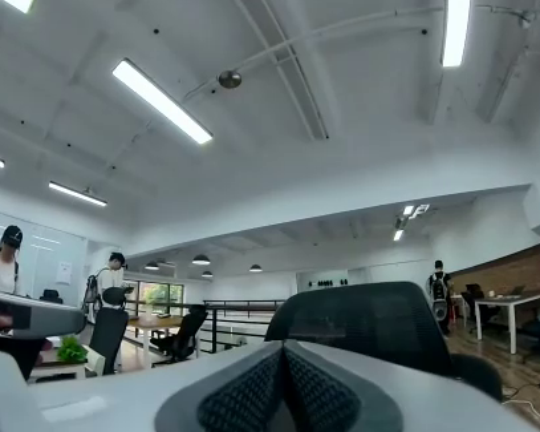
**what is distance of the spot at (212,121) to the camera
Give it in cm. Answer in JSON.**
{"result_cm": 301.3}

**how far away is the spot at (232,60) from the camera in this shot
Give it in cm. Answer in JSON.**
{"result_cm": 213.4}

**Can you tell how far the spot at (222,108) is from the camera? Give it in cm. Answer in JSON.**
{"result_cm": 278.0}

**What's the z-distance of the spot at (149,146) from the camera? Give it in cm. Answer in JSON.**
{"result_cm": 344.8}

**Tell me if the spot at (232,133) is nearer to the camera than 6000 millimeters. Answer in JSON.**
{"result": true}

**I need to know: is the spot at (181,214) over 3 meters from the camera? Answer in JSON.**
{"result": true}

